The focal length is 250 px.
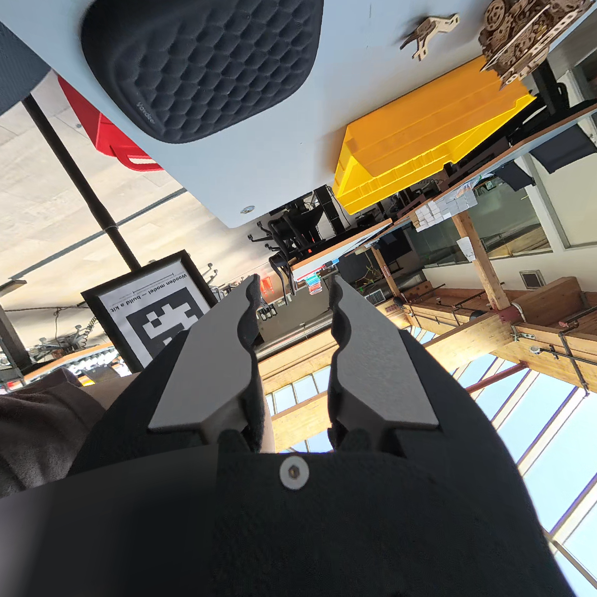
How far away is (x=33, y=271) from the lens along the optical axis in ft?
5.85

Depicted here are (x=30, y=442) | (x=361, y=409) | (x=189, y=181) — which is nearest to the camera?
(x=361, y=409)

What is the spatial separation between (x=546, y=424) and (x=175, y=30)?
5600mm

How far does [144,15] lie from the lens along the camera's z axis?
0.15 m

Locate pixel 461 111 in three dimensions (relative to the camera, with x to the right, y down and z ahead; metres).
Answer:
(0.259, -0.296, 0.397)

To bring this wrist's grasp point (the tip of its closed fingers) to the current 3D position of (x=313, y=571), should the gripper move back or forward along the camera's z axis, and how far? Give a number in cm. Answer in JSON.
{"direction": "back", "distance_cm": 11.4}

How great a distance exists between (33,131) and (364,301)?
1.42 metres

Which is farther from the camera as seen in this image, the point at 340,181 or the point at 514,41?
the point at 340,181

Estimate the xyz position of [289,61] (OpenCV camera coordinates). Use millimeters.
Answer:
(-8, -217, 229)

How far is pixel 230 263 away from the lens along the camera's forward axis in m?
4.47

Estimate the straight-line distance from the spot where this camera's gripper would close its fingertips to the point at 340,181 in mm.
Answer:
438

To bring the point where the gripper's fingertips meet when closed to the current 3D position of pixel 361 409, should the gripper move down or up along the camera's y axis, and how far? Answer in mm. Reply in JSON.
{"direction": "down", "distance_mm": 43}

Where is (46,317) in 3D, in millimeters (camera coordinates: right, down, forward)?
(-2640, 203, 2621)

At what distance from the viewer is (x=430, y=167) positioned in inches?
23.53

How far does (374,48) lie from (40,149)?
4.391 ft

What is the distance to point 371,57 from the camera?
29.8cm

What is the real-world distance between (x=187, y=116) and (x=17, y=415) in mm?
302

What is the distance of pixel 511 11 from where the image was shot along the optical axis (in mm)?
289

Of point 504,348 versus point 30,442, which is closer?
point 30,442

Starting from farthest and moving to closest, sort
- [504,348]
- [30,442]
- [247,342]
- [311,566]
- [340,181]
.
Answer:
1. [504,348]
2. [340,181]
3. [30,442]
4. [247,342]
5. [311,566]

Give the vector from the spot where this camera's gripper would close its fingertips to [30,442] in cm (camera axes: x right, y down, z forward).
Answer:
(-21.7, 13.0, 5.1)

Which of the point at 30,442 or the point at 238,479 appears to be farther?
the point at 30,442

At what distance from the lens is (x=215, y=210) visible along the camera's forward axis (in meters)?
0.49

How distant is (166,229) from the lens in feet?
7.08

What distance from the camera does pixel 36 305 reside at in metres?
2.31

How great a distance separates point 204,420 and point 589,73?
547.9 centimetres

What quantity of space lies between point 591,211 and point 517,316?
179.3 centimetres
